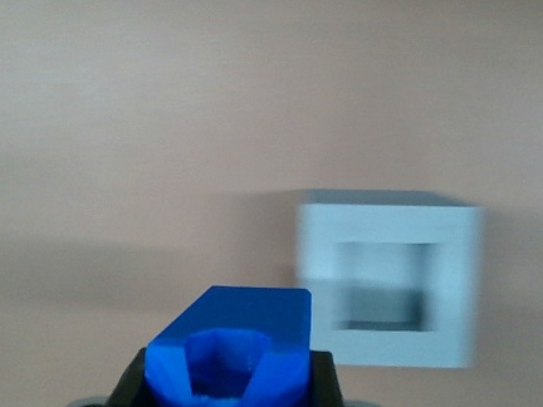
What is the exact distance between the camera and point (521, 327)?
1.125ft

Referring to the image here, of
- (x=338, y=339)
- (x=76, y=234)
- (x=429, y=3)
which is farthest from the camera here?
(x=76, y=234)

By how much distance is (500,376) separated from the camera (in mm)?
348

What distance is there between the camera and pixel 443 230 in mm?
258

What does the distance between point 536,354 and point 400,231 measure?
174 millimetres

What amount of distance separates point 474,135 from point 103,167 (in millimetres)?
256

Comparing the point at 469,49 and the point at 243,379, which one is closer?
the point at 243,379

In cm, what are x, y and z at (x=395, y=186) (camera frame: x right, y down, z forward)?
(8.5, -1.2, 33.3)

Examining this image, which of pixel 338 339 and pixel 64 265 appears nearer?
pixel 338 339

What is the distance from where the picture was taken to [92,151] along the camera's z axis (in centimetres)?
33.7

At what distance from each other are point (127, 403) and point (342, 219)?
16.6 cm

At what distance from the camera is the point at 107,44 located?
1.072 ft

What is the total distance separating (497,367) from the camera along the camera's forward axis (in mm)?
347

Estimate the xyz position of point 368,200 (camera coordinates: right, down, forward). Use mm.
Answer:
(63, -2, 315)

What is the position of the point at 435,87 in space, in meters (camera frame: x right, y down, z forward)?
(0.110, -0.078, 0.323)

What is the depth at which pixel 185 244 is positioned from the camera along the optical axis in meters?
0.343

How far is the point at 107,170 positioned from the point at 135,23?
0.102 m

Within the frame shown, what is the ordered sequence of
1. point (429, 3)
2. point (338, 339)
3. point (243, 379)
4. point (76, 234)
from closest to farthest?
point (243, 379) < point (338, 339) < point (429, 3) < point (76, 234)

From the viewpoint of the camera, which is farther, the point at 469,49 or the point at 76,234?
the point at 76,234

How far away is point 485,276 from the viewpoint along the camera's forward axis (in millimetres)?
339

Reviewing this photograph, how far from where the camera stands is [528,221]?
333 mm

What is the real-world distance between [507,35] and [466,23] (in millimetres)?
28

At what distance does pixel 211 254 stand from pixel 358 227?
12.4 centimetres
